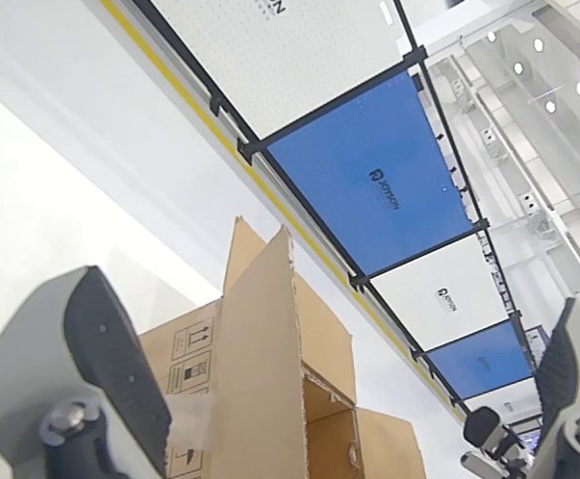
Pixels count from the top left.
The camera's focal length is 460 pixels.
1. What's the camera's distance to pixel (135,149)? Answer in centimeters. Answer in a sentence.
Relative to the camera, pixel (135,149) sits at a depth of 190.3 cm.
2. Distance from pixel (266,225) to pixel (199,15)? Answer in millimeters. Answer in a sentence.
A straight line from pixel (199,15) to pixel (266,225) would be 1102 mm long.
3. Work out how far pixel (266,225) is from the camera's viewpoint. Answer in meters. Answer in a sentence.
The range from the camera to pixel (266,225) is 2.706 m.
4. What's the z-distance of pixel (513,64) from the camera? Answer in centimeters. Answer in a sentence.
Seen from the camera, pixel (513,64) lies at a depth of 824.6 cm.
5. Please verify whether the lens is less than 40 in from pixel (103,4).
No.
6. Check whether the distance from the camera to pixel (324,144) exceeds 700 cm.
No.
